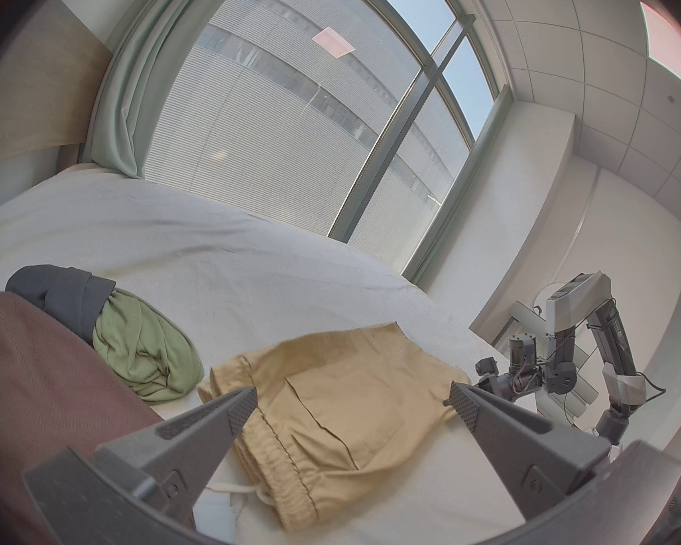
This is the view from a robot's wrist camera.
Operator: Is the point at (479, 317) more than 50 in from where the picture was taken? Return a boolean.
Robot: true
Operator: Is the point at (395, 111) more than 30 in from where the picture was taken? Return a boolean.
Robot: true
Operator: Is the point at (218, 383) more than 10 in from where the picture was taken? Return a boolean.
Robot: false
